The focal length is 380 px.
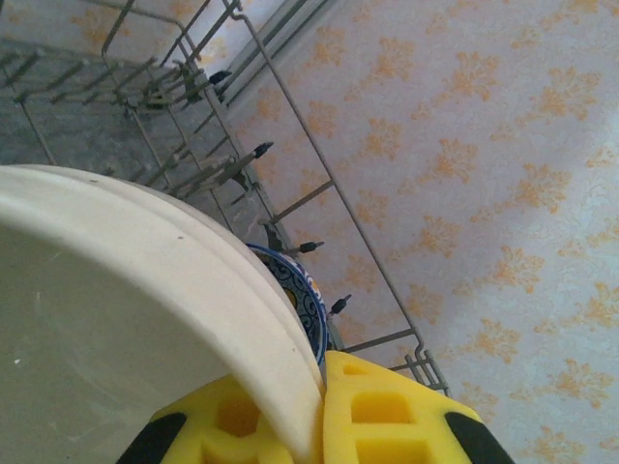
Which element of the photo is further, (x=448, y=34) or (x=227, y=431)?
(x=448, y=34)

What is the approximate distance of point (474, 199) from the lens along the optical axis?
0.437 metres

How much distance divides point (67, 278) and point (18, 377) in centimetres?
3.7

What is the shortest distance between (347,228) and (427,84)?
0.692 feet

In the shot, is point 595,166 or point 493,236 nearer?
point 595,166

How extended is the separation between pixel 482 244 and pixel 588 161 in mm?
133

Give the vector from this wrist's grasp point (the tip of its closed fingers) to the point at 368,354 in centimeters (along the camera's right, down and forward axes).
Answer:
(8.1, 14.9, 46.1)

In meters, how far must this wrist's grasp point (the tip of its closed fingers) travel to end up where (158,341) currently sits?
0.042

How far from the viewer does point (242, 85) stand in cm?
56.0

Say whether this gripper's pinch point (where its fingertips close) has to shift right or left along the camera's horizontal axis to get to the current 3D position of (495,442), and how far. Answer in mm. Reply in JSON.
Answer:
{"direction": "right", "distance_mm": 27}

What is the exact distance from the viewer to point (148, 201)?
0.065m

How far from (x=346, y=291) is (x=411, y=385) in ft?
1.597

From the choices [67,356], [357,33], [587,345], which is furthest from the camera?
[357,33]

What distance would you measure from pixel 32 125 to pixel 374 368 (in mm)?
372

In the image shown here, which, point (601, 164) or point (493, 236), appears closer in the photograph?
point (601, 164)

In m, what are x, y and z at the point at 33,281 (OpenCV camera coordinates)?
(-0.069, 0.013, 0.092)

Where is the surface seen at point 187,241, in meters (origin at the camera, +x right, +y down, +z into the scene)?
(-0.020, 0.002, 0.060)

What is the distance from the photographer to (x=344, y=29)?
47.7cm

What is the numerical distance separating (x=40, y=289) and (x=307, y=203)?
0.475 metres

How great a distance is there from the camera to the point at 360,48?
0.472 m

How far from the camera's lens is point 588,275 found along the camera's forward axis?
0.391 meters

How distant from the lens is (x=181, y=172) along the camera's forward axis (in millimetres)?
423

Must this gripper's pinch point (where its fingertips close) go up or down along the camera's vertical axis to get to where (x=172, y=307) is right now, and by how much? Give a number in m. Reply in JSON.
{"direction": "up", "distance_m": 0.025}

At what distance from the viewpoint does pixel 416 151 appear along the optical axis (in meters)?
0.461

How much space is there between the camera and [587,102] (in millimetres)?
363

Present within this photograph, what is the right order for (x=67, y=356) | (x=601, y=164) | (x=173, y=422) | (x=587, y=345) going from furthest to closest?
(x=587, y=345)
(x=601, y=164)
(x=67, y=356)
(x=173, y=422)

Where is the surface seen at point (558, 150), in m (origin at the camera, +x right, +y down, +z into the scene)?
(0.251, -0.080, 0.383)
